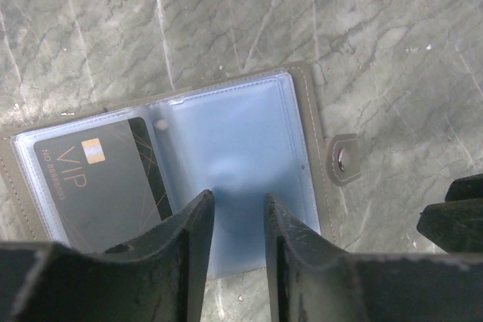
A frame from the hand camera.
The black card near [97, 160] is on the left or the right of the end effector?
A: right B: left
B: left

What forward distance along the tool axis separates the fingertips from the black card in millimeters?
7 mm

